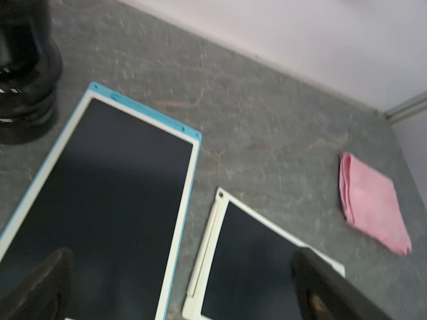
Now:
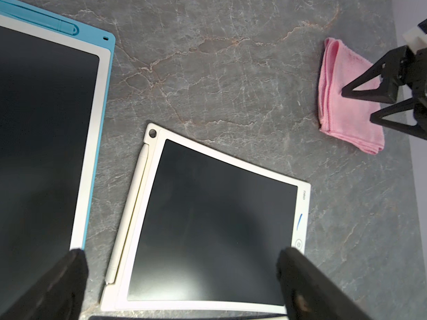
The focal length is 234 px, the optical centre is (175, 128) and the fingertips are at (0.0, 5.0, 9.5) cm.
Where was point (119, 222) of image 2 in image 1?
[197, 251]
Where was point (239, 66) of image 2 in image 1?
[276, 162]
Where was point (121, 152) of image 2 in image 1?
[201, 203]
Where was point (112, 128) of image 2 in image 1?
[196, 186]
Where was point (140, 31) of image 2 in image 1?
[214, 133]
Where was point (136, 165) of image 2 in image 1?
[210, 214]
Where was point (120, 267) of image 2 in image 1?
[197, 286]
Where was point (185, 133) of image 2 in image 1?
[241, 199]
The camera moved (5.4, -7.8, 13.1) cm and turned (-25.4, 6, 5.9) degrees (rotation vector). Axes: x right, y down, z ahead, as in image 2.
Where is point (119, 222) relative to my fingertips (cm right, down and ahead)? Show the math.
Match in image 1: (197, 251)
Lens distortion: small
Corrected for the turn = (197, 251) rotated by (25.4, -6, -5.9) degrees = (177, 136)
Shift in y = 136 − 222 = -86 px
Pixels from centre = 136 − 128 = 8 px
Depth = (focal length × move down − pixels from centre × move ahead) ÷ shift = (234 × (-7.8) − 8 × 13.1) ÷ (-86) = (-1825.2 − 104.8) ÷ (-86) = -1930 ÷ (-86) = 22.4 cm
Right of the camera ≈ -5.4 cm
Down from the camera ≈ 8.3 cm
Offset = (right, down, depth) − fingertips = (-5.4, 8.3, 22.4) − (0.0, 5.0, 9.5) = (-5.4, 3.3, 12.9) cm
Is that point where the fingertips would close? no
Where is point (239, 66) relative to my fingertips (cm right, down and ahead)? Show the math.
Match in image 1: (276, 162)
Lens distortion: small, but non-square pixels can throw off triangulation
Estimated depth ≈ 29.8 cm
Right of the camera ≈ 8.1 cm
Down from the camera ≈ -7.4 cm
Offset = (right, down, depth) − fingertips = (8.1, -7.4, 29.8) − (0.0, 5.0, 9.5) = (8.1, -12.4, 20.3) cm
Is that point where the fingertips would close? no
